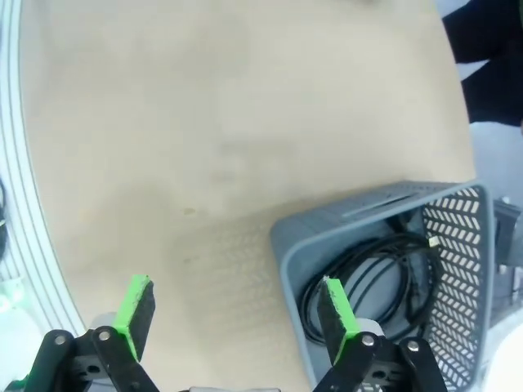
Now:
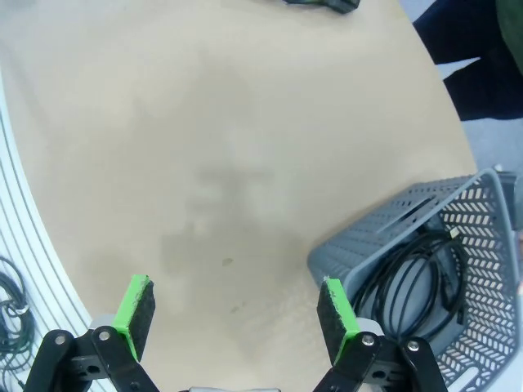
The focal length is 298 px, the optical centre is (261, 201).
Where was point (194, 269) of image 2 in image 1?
[156, 212]
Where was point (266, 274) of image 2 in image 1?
[226, 233]
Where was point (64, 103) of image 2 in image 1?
[72, 29]
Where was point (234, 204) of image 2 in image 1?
[208, 155]
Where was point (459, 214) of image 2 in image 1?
[443, 224]
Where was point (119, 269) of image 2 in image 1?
[86, 196]
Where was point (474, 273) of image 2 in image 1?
[445, 291]
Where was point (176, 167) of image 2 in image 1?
[161, 107]
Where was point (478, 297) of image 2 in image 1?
[444, 318]
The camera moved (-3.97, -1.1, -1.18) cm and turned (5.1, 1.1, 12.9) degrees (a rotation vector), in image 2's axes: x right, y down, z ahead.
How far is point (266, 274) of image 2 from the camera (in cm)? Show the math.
Same point in image 1: (226, 233)
Lens distortion: small
Corrected for the turn = (226, 233) rotated by (-5.1, -1.1, -12.9) degrees = (231, 268)
Shift in x = 231 − 266 = -35 px
Pixels from centre = 231 − 261 = -30 px
Depth = (focal length × move right − pixels from centre × move ahead) / shift = (298 × (-3.97) − (-30) × (-1.18)) / (-35) = (-1183.06 − 35.4) / (-35) = -1218.46 / (-35) = 34.8 cm
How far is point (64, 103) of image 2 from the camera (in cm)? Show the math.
Same point in image 1: (72, 29)
Lens distortion: too large to triangulate
Estimated depth ≈ 29.8 cm
